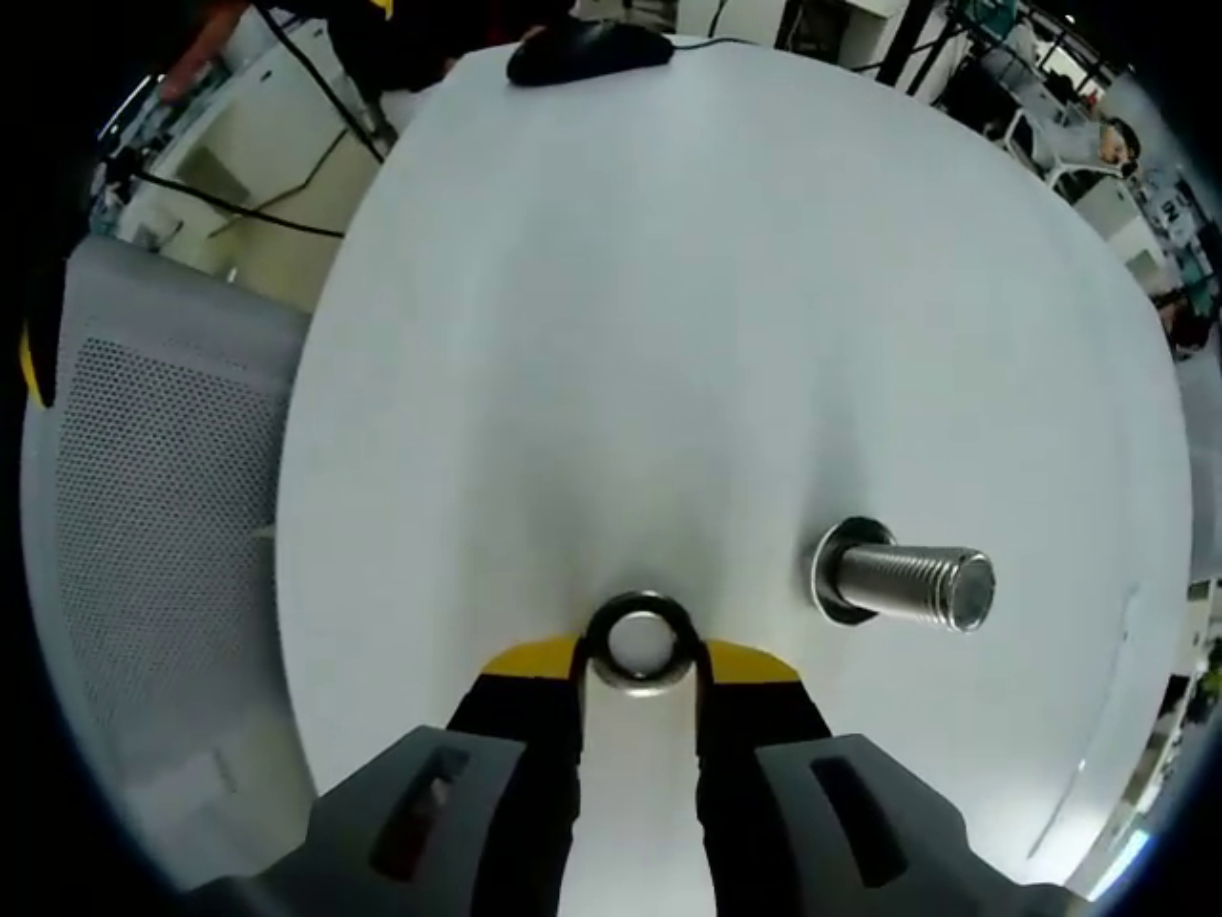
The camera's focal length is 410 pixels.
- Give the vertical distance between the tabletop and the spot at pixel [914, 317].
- 0.000 m.
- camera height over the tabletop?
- 0.128 m.
